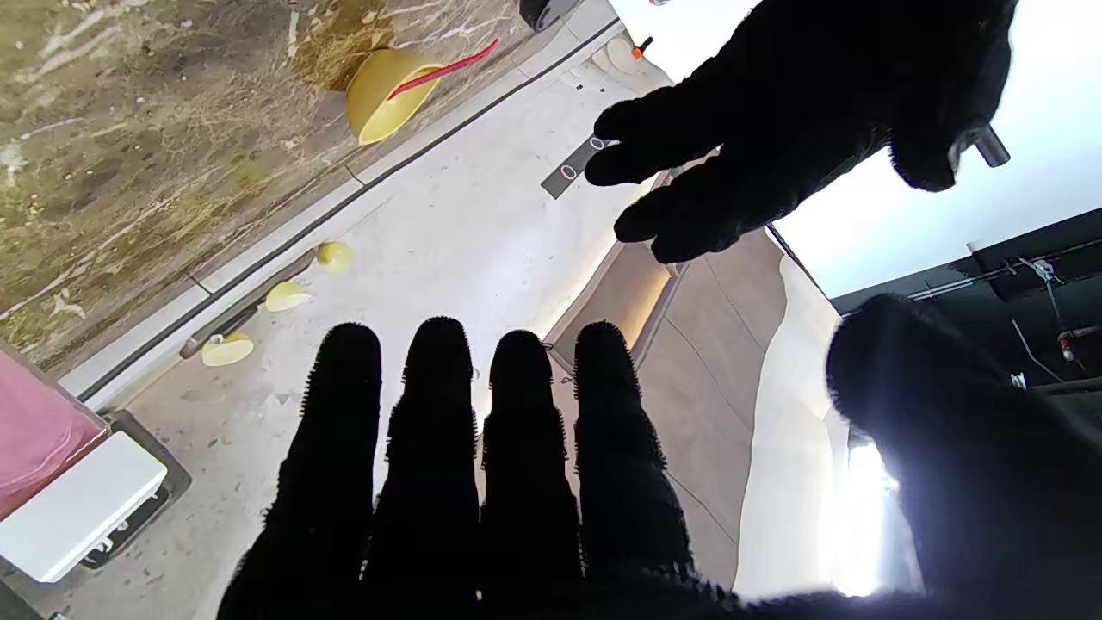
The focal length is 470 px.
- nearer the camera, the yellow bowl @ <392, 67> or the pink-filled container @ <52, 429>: the pink-filled container
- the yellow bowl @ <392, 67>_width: 8.2 centimeters
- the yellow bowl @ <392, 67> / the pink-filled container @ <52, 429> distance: 31.2 centimeters
